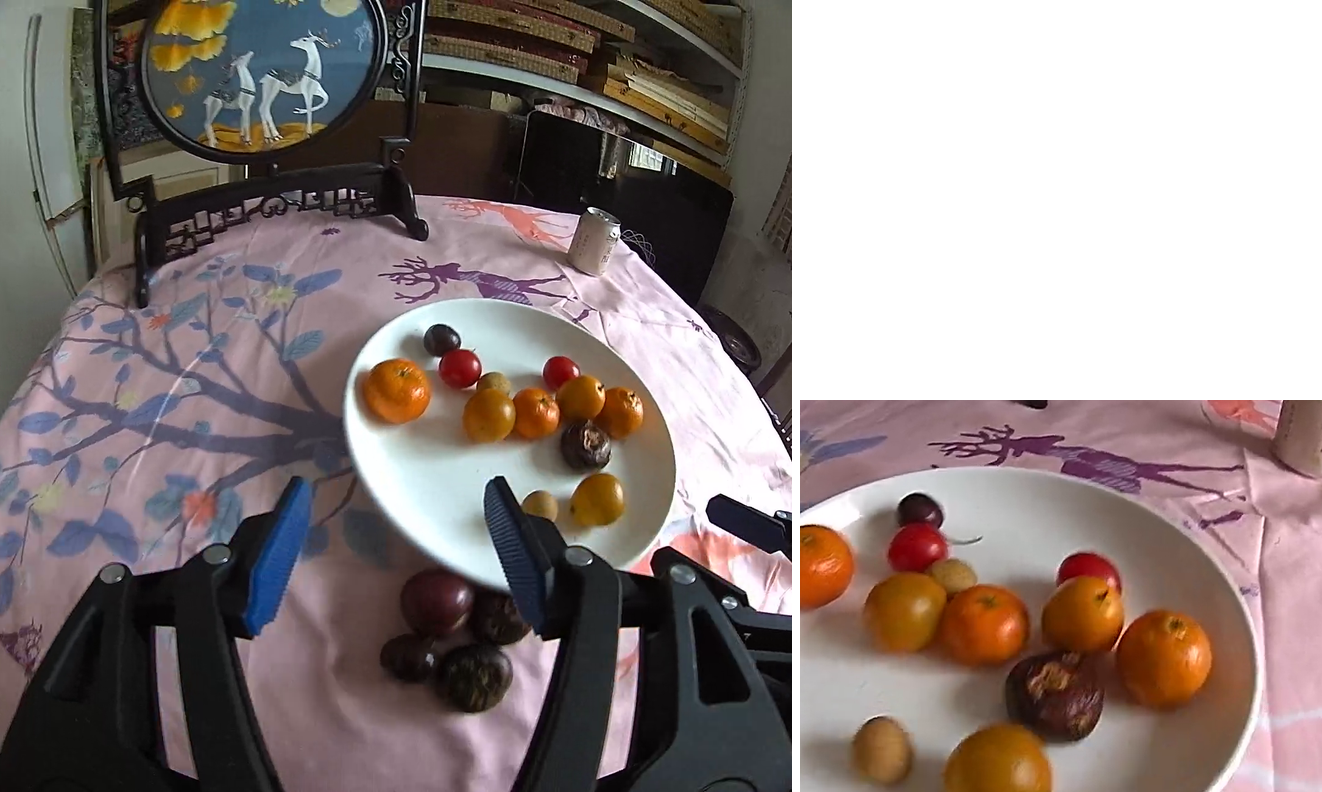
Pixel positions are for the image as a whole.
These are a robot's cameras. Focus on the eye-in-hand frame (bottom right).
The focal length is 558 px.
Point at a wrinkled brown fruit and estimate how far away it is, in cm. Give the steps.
Location: (1056, 694)
Endpoints: (1004, 697), (1104, 697)
Apparent size = 1104 - 1004 = 100 px
Physical size ≈ 4.0 cm
Distance from the camera = focal length * physical size / apparent size = 558 * 4.0 / 100 = 22.3 cm
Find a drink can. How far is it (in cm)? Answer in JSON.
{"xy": [1319, 421], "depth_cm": 35.1}
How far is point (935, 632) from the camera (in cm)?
24.9
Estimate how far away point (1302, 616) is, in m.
0.272
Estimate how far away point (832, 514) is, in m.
0.303
